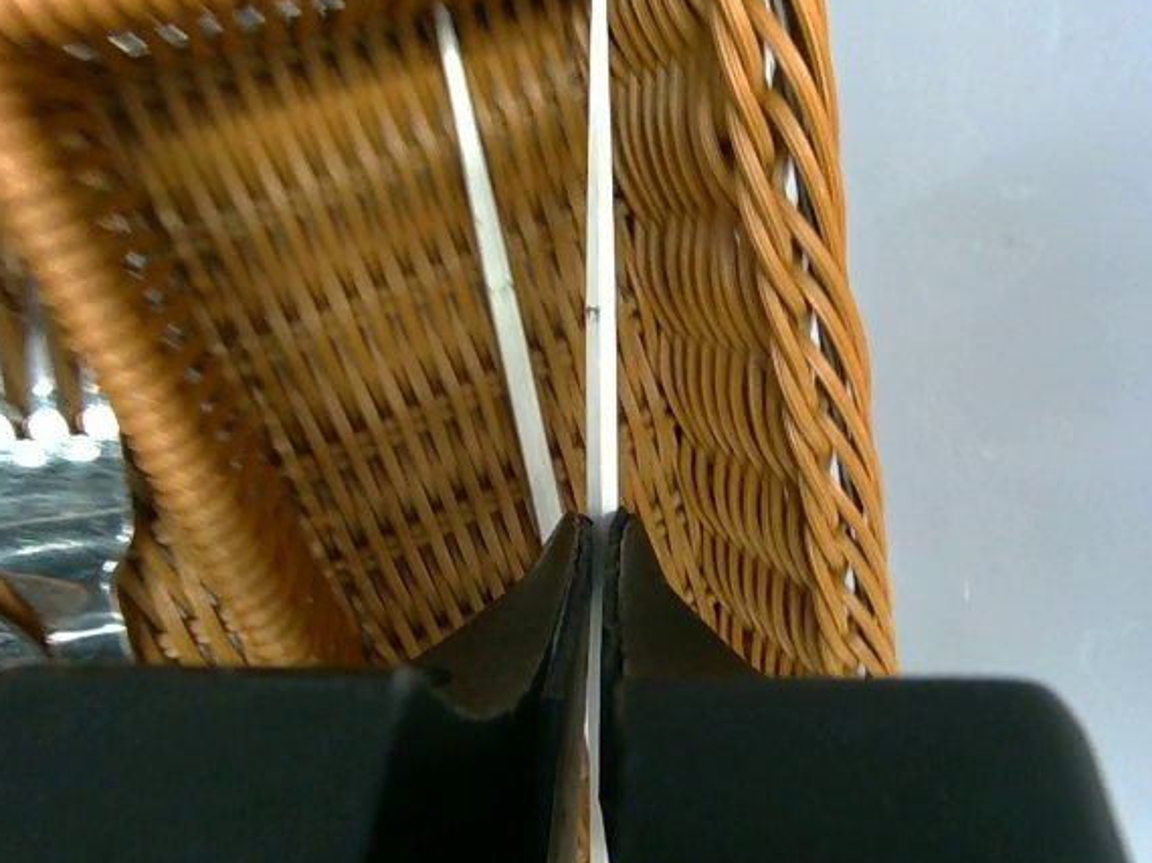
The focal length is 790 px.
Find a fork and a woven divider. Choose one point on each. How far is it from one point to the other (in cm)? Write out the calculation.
Fork: pixel (59, 482), depth: about 13.0 cm
Woven divider: pixel (229, 199), depth: about 13.6 cm
Offset across the image: about 5.5 cm
Depth offset = 13.6 - 13.0 = 0.6 cm
Straight-line distance = sqrt(offset across the image^2 + depth offset^2) = sqrt(5.5^2 + 0.6^2) = 5.5 cm
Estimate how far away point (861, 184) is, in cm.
21.2
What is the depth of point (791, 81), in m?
0.12
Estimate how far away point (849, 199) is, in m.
0.22
